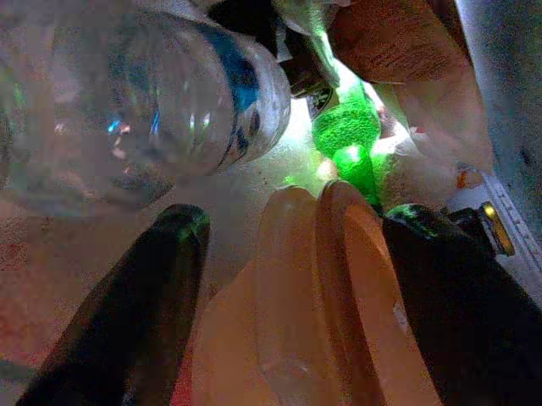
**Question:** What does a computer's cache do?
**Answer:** It keeps recently or often used data close at hand so it can be reached faster.

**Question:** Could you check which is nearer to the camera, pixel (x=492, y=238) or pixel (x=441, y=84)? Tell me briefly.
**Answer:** Pixel (x=441, y=84) is nearer the lens.

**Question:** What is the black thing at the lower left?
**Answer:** It appears to be one of the gripper's fingers.

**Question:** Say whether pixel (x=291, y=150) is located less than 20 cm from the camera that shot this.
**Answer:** No.

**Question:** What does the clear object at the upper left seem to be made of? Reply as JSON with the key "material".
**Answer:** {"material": "plastic"}

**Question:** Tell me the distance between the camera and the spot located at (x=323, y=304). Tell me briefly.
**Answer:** The camera is 9.2 cm from the spot located at (x=323, y=304).

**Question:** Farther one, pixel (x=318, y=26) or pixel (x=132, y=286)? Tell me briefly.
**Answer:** Probably pixel (x=318, y=26).

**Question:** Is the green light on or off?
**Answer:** It's on

